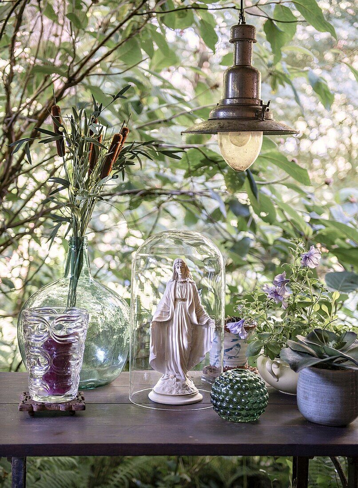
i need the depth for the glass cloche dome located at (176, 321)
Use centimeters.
138.8
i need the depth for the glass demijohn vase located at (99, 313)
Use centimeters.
144.4
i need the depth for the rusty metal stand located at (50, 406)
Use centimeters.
130.1
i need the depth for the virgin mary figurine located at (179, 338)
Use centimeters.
138.2
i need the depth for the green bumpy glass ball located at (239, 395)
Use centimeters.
128.7
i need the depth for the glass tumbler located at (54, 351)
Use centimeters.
131.0
